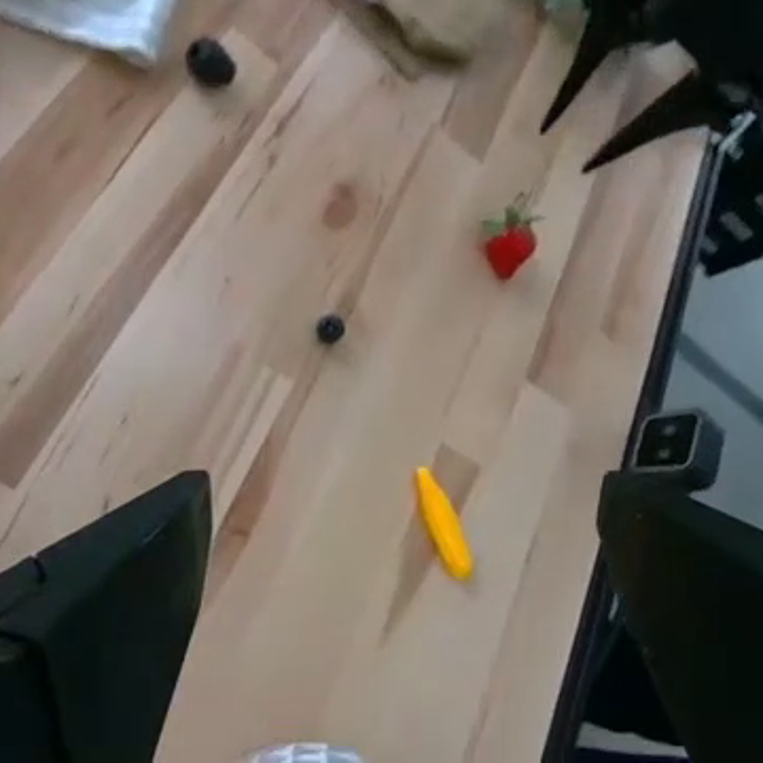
fingertips—the red toy strawberry at (511,242) distance? Use millimetres.
362 millimeters
